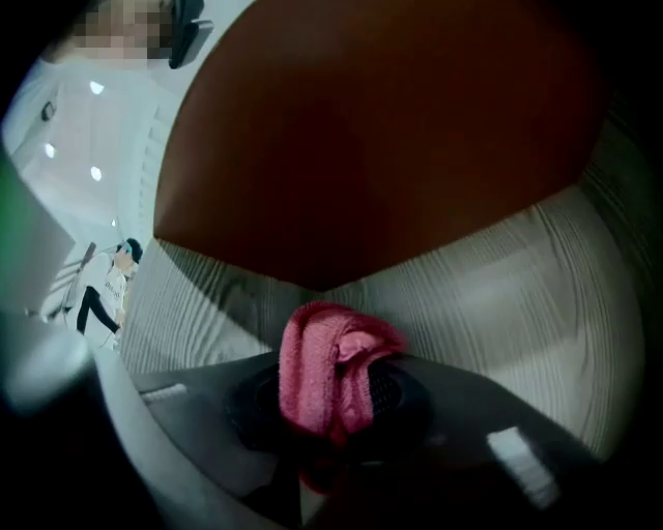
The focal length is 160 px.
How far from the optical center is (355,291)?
5.06 inches

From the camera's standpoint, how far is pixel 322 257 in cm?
9.7

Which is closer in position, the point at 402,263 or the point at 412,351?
the point at 412,351

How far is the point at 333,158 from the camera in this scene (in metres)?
0.045

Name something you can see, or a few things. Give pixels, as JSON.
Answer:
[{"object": "bunched pink cloth", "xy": [324, 362]}]

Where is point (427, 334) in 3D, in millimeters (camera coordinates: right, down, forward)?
(62, 45, 86)

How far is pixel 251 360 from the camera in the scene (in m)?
0.067

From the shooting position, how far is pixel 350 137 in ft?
0.129

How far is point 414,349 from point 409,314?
24mm

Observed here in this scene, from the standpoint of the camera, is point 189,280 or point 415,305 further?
point 415,305

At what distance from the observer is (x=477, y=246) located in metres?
0.081

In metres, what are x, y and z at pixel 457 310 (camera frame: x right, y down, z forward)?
(0.078, 0.028, 0.080)

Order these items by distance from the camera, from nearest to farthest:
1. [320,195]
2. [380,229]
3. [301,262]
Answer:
[320,195] → [380,229] → [301,262]

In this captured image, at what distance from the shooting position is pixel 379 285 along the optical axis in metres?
0.118

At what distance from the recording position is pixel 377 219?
0.073 metres

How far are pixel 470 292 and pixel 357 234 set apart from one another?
0.080 metres

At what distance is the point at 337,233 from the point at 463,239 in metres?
0.088

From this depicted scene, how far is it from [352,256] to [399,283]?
0.042 meters
